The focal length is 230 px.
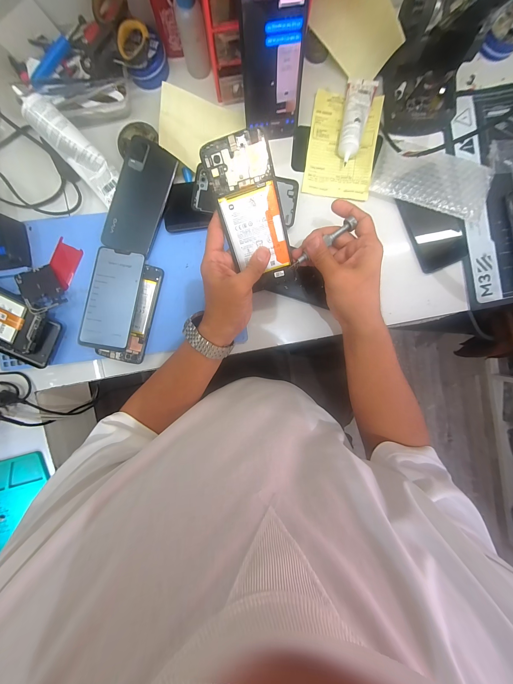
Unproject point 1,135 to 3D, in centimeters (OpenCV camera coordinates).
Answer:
(-38.9, -31.5, 35.3)

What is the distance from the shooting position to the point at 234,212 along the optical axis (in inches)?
10.69

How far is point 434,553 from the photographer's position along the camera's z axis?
0.640 ft

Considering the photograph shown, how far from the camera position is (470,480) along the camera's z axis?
119.7cm

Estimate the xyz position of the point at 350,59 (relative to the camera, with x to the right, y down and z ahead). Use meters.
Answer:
(0.142, -0.425, 0.348)

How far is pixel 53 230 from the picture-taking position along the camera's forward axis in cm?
34.9

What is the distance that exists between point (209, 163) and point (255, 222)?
0.07 m

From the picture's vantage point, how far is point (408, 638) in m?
0.14

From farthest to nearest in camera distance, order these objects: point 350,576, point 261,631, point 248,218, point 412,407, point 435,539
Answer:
point 412,407 > point 248,218 > point 435,539 > point 350,576 > point 261,631

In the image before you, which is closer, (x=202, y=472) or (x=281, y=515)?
(x=281, y=515)

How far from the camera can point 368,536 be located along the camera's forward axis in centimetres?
18.8

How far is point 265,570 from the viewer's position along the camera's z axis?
0.490ft

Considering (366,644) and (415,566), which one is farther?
(415,566)

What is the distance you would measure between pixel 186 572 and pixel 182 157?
0.46 metres

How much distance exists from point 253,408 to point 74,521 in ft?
0.69

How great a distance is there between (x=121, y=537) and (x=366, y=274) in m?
0.33

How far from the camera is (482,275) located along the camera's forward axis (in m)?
0.38

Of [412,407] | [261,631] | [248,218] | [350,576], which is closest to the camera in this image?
[261,631]

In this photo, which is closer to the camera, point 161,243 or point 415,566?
point 415,566

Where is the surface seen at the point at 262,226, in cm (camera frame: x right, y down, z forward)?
(0.7, -14.0, 28.0)

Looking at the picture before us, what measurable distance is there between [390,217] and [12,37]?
0.58 metres

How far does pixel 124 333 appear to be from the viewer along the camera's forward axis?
0.34 meters

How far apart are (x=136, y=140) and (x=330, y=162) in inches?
11.41
